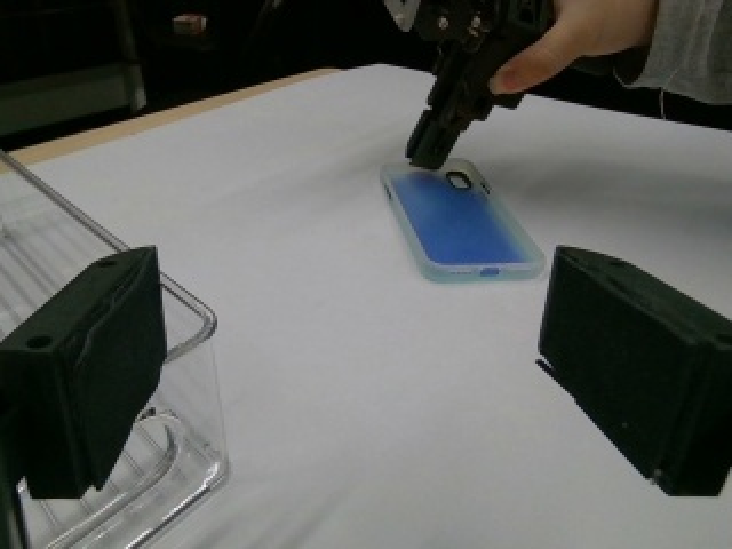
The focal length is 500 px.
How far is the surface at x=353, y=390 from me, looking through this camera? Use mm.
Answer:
220 millimeters
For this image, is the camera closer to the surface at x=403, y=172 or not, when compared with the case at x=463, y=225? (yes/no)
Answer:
No
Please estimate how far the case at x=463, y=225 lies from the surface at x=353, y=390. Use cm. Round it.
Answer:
16 centimeters
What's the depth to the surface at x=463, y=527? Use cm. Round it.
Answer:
17 centimeters
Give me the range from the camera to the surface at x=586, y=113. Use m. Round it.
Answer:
0.56 meters
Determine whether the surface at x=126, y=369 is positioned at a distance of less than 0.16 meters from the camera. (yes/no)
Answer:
Yes
